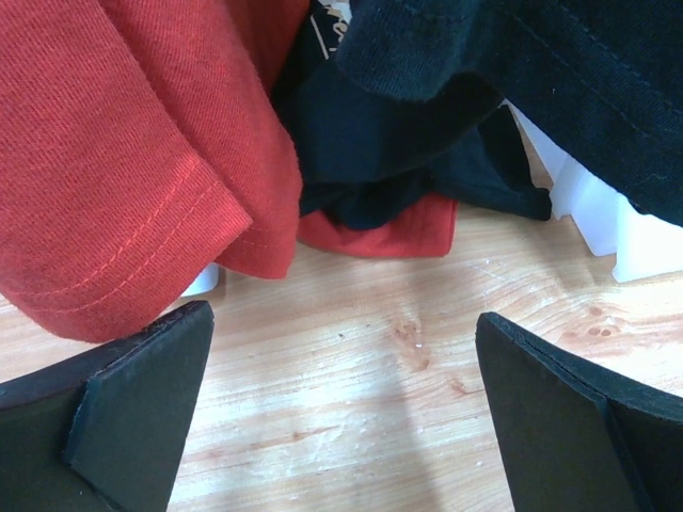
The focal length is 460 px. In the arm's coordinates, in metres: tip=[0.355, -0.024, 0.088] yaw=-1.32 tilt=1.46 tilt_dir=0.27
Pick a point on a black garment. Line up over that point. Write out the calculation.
Black garment: pixel (386, 149)
Spot straight below the gripper: (362, 392)
Gap right in the picture ≈ 0.016 m
Gap up in the picture ≈ 0.065 m
Picture right, in the arm's axes = (cos(yaw), sin(yaw)) = (cos(-1.32), sin(-1.32)) = (0.248, -0.969)
Picture up, in the arm's axes = (-sin(yaw), cos(yaw)) = (0.969, 0.248)
Move = gap right × picture right + gap up × picture up = 0.016 × (0.248, -0.969) + 0.065 × (0.969, 0.248) = (0.067, 0.001) m
Target = tip + move = (0.355, -0.024) + (0.067, 0.001) = (0.422, -0.023) m
Distance to move = √(0.067² + 0.001²) = 0.067 m
Lined up to begin with (within 0.02 m)? 0.067 ≥ 0.02, so no
